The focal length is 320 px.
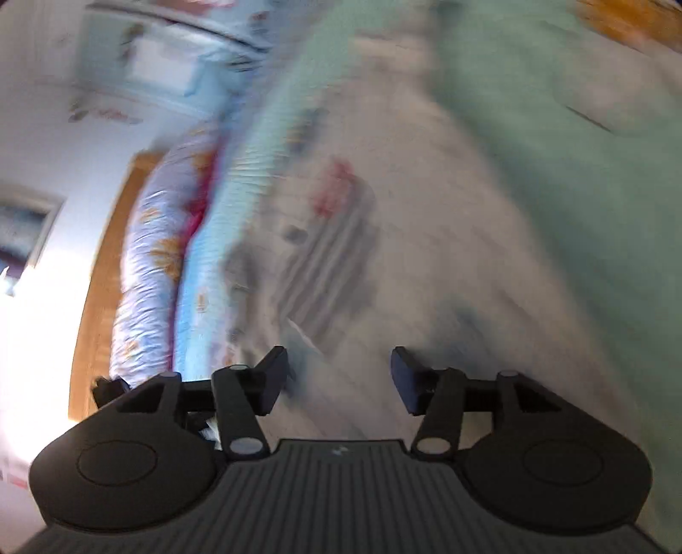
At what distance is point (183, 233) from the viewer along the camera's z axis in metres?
1.19

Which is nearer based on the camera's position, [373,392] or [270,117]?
[373,392]

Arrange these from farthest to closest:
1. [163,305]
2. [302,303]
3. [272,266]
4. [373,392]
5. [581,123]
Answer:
1. [163,305]
2. [272,266]
3. [302,303]
4. [373,392]
5. [581,123]

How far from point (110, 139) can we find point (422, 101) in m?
2.35

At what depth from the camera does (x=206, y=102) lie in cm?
212.6

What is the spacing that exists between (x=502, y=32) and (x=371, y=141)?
13.7 cm

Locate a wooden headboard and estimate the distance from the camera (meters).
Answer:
(102, 272), 1.255 meters

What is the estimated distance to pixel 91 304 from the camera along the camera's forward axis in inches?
46.18

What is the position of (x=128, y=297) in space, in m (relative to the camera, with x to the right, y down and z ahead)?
(-0.848, 0.071, 1.049)

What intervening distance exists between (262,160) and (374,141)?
405mm

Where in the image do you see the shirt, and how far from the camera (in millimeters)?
(383,255), 200 millimeters

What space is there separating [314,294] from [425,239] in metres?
0.13

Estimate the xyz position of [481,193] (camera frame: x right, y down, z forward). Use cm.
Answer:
(6.8, -4.2, 14.3)

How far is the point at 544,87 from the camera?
11.5 cm

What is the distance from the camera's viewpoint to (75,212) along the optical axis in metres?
1.36

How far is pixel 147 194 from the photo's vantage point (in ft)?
3.91

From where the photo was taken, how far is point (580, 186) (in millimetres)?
100

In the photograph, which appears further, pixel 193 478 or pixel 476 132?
pixel 476 132

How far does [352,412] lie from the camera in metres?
0.19
